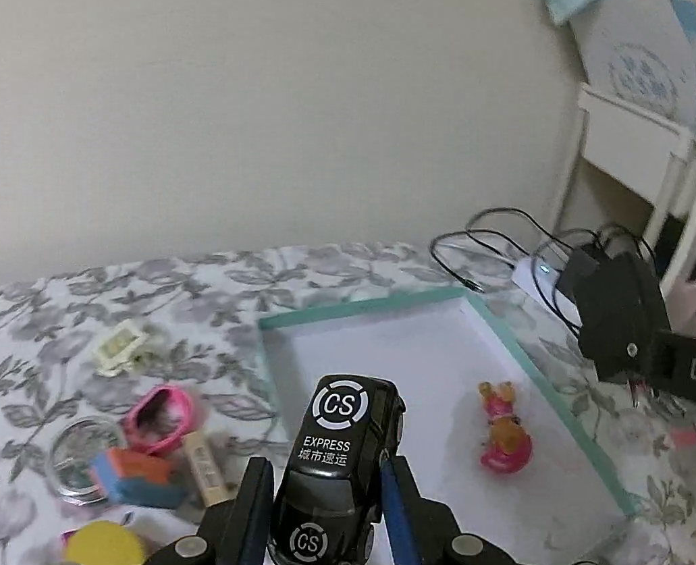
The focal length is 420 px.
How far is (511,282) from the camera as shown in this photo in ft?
1.680

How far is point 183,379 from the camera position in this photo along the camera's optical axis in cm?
33.0

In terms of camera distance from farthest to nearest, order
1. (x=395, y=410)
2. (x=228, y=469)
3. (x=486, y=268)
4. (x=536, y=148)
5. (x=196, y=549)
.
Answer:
(x=536, y=148)
(x=486, y=268)
(x=228, y=469)
(x=395, y=410)
(x=196, y=549)

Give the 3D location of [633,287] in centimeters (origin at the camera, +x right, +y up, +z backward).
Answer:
(12.5, 0.4, -15.1)

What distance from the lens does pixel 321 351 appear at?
1.212 feet

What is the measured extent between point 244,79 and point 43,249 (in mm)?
349

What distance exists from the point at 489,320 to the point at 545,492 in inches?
7.12

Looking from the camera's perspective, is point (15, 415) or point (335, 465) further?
point (15, 415)

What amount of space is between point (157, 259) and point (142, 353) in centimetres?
18.8

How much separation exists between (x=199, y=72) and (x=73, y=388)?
36.8 centimetres

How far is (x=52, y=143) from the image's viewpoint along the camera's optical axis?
0.403m

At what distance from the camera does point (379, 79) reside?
47.9 cm

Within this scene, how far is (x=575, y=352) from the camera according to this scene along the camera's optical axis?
0.412 meters

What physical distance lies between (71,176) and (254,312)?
31.1cm

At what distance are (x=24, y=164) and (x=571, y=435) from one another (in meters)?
0.673

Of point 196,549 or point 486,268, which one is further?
point 486,268

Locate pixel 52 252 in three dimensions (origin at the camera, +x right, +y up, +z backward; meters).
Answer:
(-0.402, 0.061, -0.468)

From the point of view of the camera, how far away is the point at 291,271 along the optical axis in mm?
479

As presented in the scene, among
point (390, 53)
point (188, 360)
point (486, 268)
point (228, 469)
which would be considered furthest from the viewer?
point (486, 268)

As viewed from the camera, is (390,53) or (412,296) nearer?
(412,296)

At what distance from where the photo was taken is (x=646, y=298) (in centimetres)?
14.7

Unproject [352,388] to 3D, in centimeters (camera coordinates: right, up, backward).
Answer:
(0.2, -3.3, -12.5)

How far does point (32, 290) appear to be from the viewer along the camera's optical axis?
1.383 feet
